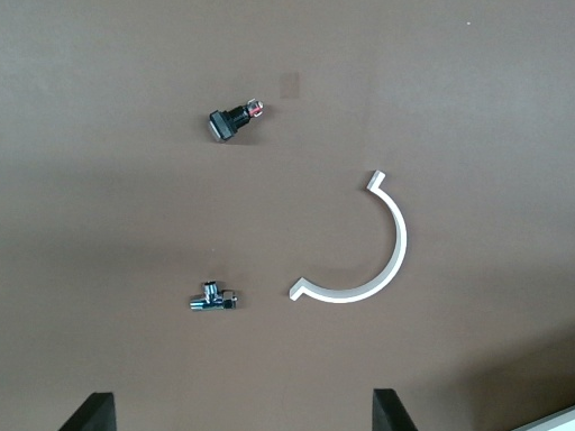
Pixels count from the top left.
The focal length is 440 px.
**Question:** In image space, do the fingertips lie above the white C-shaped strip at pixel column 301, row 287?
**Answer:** no

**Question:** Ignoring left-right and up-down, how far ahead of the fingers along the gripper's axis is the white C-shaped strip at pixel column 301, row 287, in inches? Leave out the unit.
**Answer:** 15

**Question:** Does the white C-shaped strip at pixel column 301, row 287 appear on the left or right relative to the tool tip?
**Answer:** right

